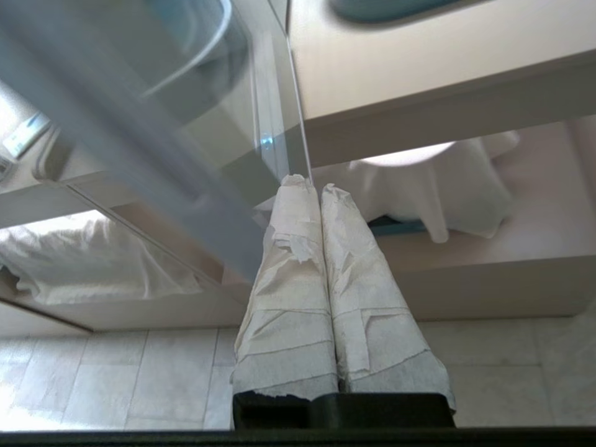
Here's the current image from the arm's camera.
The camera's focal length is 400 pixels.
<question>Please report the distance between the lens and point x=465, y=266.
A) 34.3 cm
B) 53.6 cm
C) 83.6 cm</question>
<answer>C) 83.6 cm</answer>
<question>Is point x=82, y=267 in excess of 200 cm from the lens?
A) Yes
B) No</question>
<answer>B) No</answer>
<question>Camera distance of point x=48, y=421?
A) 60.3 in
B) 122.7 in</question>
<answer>A) 60.3 in</answer>
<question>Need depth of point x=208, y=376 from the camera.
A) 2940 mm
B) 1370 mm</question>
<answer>B) 1370 mm</answer>
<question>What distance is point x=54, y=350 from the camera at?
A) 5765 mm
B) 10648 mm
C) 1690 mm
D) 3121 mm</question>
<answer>C) 1690 mm</answer>
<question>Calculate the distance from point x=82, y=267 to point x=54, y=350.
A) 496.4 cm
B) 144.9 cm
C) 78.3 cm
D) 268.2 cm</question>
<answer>C) 78.3 cm</answer>
